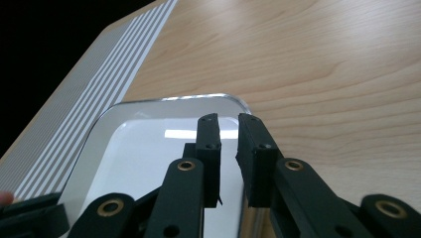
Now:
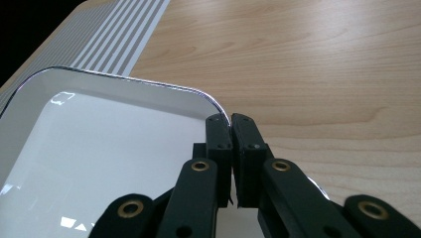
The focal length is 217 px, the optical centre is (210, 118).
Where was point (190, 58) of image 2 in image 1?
[182, 53]
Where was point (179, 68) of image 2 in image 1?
[173, 64]
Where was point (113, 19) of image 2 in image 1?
[126, 36]
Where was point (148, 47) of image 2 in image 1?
[150, 52]
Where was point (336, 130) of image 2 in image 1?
[299, 87]
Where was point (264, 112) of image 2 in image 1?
[239, 84]
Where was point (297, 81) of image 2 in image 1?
[269, 53]
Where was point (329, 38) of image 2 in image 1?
[300, 10]
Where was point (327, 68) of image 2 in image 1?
[296, 36]
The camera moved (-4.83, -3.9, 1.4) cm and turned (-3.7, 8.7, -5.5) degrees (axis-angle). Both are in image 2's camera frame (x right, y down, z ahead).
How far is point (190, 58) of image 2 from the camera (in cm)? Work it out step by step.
Same point in image 1: (182, 53)
Lens distortion: small
With the camera's turn undone = (182, 53) rotated by (3.7, -8.7, 5.5) degrees = (154, 31)
Parallax in x = 154 - 190 = -36 px
Pixels from centre = 154 - 210 = -56 px
Depth = (focal length * move right - pixels from centre * move ahead) / parallax = (217 * (-4.83) - (-56) * 1.4) / (-36) = (-1048.11 - (-78.4)) / (-36) = -969.71 / (-36) = 26.9 cm
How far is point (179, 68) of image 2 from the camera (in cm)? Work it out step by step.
Same point in image 1: (173, 64)
Lens distortion: small
With the camera's turn undone = (173, 64) rotated by (3.7, -8.7, 5.5) degrees = (143, 41)
Parallax in x = 143 - 179 = -36 px
Pixels from centre = 143 - 210 = -67 px
Depth = (focal length * move right - pixels from centre * move ahead) / parallax = (217 * (-4.83) - (-67) * 1.4) / (-36) = (-1048.11 - (-93.8)) / (-36) = -954.31 / (-36) = 26.5 cm
